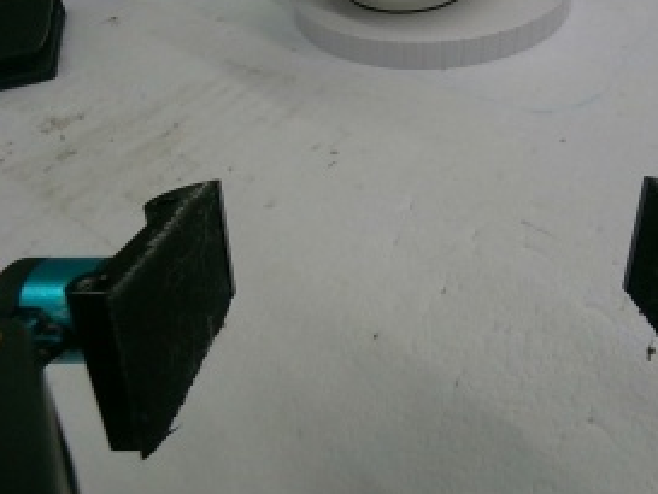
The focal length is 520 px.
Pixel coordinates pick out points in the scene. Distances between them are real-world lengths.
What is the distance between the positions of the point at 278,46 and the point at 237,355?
0.652 ft

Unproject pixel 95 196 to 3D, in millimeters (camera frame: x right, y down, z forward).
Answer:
(-97, -21, 229)

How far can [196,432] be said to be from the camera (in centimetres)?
15.0

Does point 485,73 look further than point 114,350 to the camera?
Yes

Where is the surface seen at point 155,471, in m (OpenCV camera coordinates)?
(-0.046, 0.060, 0.145)

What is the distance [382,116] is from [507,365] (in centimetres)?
13.4

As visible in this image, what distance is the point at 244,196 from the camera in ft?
0.705

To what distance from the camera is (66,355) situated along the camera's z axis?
0.081m

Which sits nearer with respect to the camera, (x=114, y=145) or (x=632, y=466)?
(x=632, y=466)

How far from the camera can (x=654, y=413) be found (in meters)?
0.131

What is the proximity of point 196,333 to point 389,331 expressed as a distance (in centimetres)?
8.0

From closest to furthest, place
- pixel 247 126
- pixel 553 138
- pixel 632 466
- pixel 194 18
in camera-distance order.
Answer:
pixel 632 466, pixel 553 138, pixel 247 126, pixel 194 18

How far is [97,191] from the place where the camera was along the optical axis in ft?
0.759

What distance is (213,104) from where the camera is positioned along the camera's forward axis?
266mm

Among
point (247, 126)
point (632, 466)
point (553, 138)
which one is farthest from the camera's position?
point (247, 126)

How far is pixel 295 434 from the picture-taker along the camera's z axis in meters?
0.145

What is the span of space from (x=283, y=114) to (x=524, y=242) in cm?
13.2

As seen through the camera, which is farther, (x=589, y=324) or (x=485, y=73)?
(x=485, y=73)

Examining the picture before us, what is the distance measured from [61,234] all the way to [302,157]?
9.9cm

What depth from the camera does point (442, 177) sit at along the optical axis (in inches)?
8.13

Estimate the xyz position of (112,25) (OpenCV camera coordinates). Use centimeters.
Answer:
(-13.7, -14.2, 34.7)

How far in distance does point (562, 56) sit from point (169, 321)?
250 mm

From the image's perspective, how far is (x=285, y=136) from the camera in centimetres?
24.0
